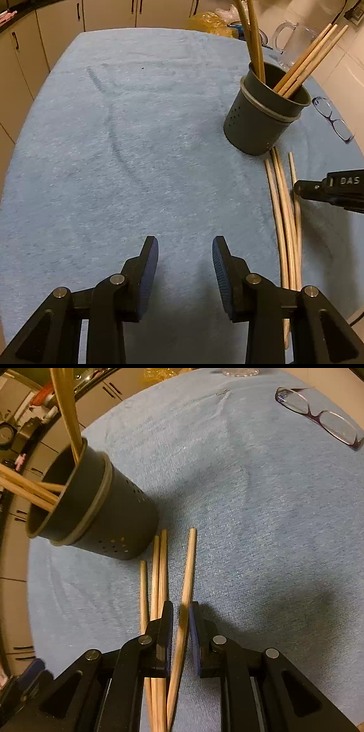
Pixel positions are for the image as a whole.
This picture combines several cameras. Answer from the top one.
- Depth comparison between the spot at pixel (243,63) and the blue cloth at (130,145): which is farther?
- The spot at pixel (243,63)
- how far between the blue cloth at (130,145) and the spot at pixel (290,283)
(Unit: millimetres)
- 239 millimetres
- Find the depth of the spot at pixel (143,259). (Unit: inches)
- 3.7 inches
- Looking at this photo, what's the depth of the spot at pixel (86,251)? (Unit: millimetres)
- 158 millimetres
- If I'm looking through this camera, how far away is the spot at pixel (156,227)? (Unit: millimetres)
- 181 millimetres
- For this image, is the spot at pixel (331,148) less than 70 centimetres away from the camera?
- Yes
